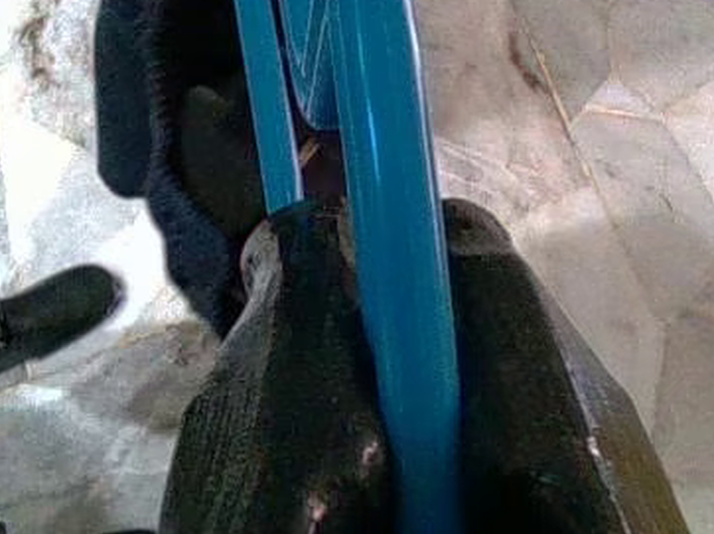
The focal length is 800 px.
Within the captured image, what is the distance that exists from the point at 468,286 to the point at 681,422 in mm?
800

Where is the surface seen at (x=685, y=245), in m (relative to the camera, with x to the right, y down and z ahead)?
(0.353, -0.023, 0.851)

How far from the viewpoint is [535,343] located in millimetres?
67

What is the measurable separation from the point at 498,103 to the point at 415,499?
0.864m

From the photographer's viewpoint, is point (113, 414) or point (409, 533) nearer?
point (409, 533)

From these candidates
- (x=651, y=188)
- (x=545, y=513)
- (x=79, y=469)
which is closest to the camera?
(x=545, y=513)

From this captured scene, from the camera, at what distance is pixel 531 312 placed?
70 mm

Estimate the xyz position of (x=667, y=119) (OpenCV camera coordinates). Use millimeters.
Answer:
(355, -169, 896)

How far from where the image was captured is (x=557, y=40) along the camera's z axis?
3.016 feet

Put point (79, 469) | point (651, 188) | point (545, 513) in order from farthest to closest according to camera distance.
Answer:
point (651, 188) → point (79, 469) → point (545, 513)

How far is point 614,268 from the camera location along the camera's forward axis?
83.8 centimetres

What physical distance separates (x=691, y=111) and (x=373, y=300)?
0.938m

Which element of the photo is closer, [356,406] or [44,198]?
[356,406]

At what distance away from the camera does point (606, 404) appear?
0.209 feet

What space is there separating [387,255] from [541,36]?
0.923 metres

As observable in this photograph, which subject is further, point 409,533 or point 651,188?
point 651,188

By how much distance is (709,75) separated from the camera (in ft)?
3.009

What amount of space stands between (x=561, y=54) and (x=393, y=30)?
0.910m

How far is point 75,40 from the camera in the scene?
0.876 meters

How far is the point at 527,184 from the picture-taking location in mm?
861

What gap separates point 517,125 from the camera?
883 millimetres

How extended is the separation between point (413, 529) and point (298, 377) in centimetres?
1.5

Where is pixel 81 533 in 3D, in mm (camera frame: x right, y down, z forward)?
(-245, 236, 731)
